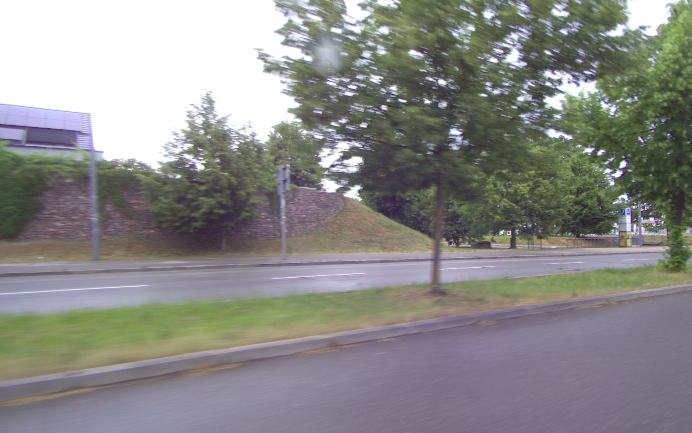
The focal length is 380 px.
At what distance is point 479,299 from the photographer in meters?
6.65

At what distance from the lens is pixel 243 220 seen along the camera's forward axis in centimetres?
1985

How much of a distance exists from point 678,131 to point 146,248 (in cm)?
1936

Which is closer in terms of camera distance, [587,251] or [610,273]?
[610,273]

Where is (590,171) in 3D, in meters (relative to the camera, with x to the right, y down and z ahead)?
(24.87, -4.39, 38.18)

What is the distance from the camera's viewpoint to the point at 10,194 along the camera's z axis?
1516cm

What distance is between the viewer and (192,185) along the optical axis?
54.1 ft

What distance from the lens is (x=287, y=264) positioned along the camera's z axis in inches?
548

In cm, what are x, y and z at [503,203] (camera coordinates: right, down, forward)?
(1074, -85, 2572)

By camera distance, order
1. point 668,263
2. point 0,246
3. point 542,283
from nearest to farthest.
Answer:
point 542,283, point 668,263, point 0,246

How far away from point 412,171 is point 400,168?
37cm

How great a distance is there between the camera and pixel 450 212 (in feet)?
116

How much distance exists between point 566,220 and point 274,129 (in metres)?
38.7

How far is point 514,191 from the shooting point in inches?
1030

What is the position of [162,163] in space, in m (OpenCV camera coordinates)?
(-7.40, -2.06, 15.60)

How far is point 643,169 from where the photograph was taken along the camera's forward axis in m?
12.0

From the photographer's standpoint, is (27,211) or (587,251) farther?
(587,251)

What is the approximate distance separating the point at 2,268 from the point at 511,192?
26.1 metres

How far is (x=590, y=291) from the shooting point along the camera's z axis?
25.7 feet

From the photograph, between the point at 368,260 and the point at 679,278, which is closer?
the point at 679,278

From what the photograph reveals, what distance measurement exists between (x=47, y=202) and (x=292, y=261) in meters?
10.5

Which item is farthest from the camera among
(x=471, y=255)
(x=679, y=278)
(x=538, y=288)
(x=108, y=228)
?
(x=471, y=255)

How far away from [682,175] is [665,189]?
1.83ft
